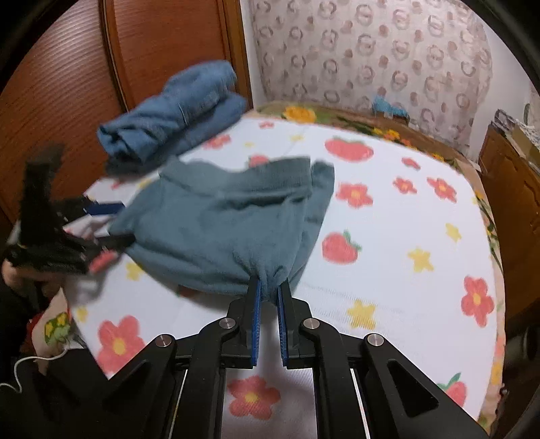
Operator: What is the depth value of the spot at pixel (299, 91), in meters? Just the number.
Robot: 1.687
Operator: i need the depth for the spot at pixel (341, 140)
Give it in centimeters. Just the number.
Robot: 29.4
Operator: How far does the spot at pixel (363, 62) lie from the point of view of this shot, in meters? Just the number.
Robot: 1.213
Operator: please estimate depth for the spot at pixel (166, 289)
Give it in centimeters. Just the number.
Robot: 16.3
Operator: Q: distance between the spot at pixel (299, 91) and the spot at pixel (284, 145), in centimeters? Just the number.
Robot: 188.4
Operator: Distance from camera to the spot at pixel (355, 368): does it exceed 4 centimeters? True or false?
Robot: true
